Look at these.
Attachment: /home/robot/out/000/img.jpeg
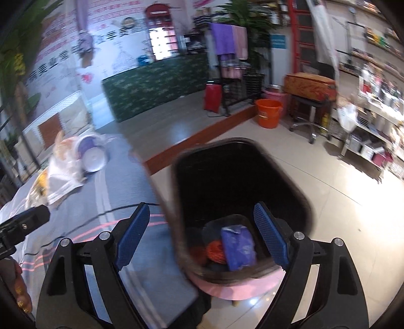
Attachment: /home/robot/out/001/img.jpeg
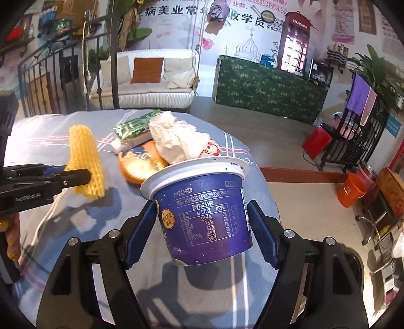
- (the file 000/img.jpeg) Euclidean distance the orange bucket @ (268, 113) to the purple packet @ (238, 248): 4.6 feet
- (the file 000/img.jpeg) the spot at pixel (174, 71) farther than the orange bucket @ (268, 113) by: 2.5 feet
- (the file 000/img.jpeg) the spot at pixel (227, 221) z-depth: 1.6 feet
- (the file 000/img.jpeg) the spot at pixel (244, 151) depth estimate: 1.2 feet
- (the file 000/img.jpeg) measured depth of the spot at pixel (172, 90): 7.6 feet
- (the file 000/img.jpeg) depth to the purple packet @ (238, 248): 1.2 feet
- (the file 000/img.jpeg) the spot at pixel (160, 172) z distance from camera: 4.1 feet
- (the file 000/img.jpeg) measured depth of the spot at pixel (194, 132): 4.5 feet
